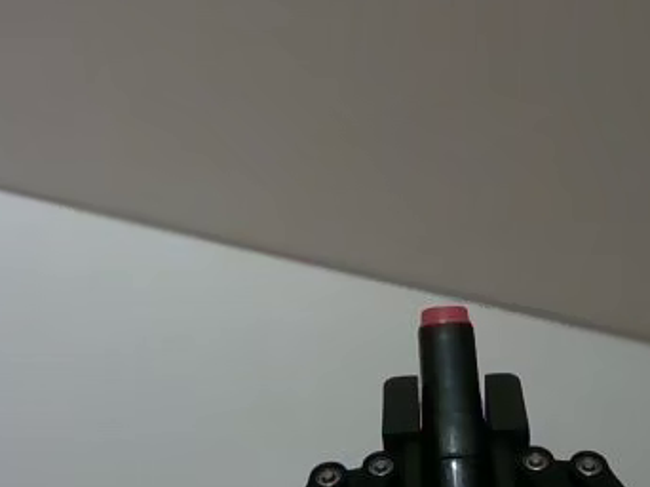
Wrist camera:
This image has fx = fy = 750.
<question>how far the dark red-tipped pen at (x=441, y=413) from pixel (x=265, y=389)</question>
<answer>21.1 centimetres</answer>
<question>how far pixel (x=544, y=428) from pixel (x=510, y=370)</question>
<answer>3.4 centimetres</answer>
<question>how far pixel (x=546, y=394) from pixel (x=57, y=261)</question>
<answer>26.3 centimetres</answer>
<question>how far pixel (x=441, y=206) from pixel (x=369, y=303)</question>
<answer>6.6 centimetres</answer>
<question>Could you figure out which of pixel (x=546, y=394) and the dark red-tipped pen at (x=441, y=413) is farther away?</question>
<answer>pixel (x=546, y=394)</answer>
<question>What's the depth of pixel (x=544, y=428) in this frame?</question>
<answer>33.8 centimetres</answer>
<question>What's the camera depth reading for pixel (x=265, y=389)?</question>
<answer>36.0 centimetres</answer>
